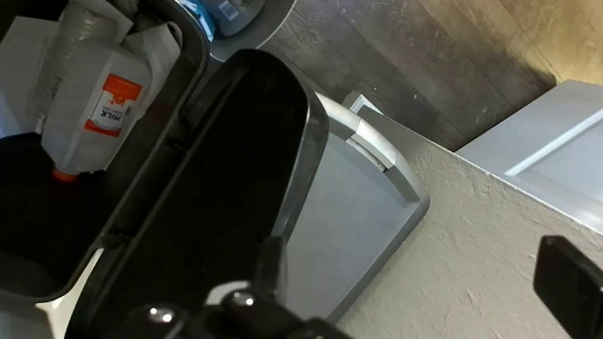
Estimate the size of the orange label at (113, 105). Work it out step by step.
Actual size: about 9.9 cm
Opposite edges: (100, 133), (126, 79)
Size in pixels = sqrt((126 - 100)^2 + (133 - 79)^2) = 60 px
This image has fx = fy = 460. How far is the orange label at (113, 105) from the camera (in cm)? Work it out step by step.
Depth = focal length * actual size / size in pixels = 460 * 9.9 / 60 = 75.9 cm
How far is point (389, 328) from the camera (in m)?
0.61
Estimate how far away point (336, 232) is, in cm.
58.8
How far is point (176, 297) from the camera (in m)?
0.45
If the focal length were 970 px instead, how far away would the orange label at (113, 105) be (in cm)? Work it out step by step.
Depth = focal length * actual size / size in pixels = 970 * 9.9 / 60 = 160.1 cm
